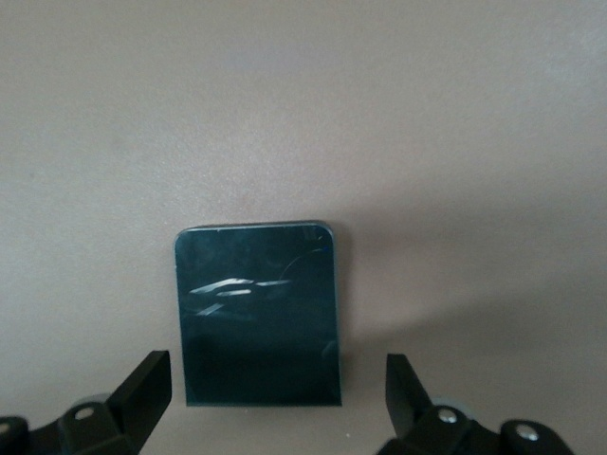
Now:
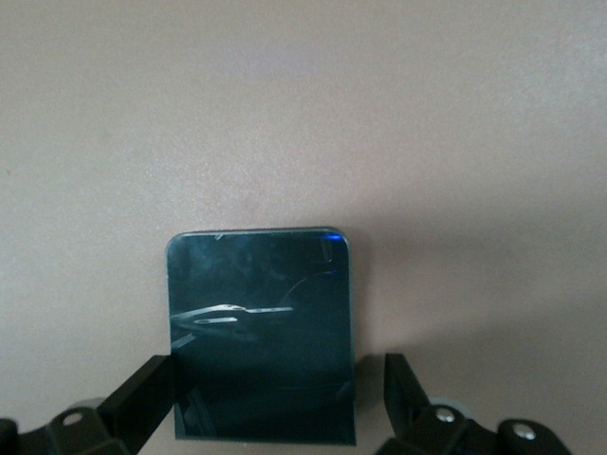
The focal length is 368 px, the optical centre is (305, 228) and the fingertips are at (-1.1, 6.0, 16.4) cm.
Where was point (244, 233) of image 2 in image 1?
[242, 228]
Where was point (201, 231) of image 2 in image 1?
[204, 226]
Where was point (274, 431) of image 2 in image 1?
[271, 396]
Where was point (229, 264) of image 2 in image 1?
[229, 255]
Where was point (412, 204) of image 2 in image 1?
[390, 199]
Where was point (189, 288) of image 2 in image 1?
[195, 276]
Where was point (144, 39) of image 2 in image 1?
[149, 54]
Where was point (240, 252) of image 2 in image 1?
[239, 244]
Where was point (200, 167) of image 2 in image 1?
[202, 169]
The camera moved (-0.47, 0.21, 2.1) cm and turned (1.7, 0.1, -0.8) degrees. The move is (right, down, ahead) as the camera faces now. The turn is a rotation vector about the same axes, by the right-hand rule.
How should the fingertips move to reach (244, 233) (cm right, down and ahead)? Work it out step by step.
Same point in image 1: (242, 228)
Lens distortion: small
With the camera's turn undone = (242, 228) rotated by (-1.7, -0.1, 0.8) degrees = (241, 238)
Disparity in y = 238 − 233 = 5 px, too small to triangulate
Depth ≈ 14.4 cm
Right of the camera = (x − centre x) × depth ÷ focal length = (244 − 305) × 14.4 ÷ 368 = -2.4 cm
Down from the camera = (y − centre y) × depth ÷ focal length = (233 − 228) × 14.4 ÷ 368 = 0.2 cm
From the fingertips = (right, down, depth) − fingertips = (-2.4, 0.2, 14.4) − (-1.1, 6.0, 16.4) = (-1.3, -5.8, -2.0) cm
Between the fingers? no
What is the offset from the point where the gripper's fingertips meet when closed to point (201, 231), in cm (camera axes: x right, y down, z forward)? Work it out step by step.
Same point in image 1: (204, 226)
Lens distortion: small
With the camera's turn undone = (204, 226) rotated by (-1.7, -0.1, 0.8) degrees = (203, 236)
Disparity in y = 236 − 231 = 5 px, too small to triangulate
Depth ≈ 14.8 cm
Right of the camera = (x − centre x) × depth ÷ focal length = (201 − 305) × 14.8 ÷ 368 = -4.2 cm
Down from the camera = (y − centre y) × depth ÷ focal length = (231 − 228) × 14.8 ÷ 368 = 0.1 cm
From the fingertips = (right, down, depth) − fingertips = (-4.2, 0.1, 14.8) − (-1.1, 6.0, 16.4) = (-3.1, -5.9, -1.6) cm
Between the fingers? no
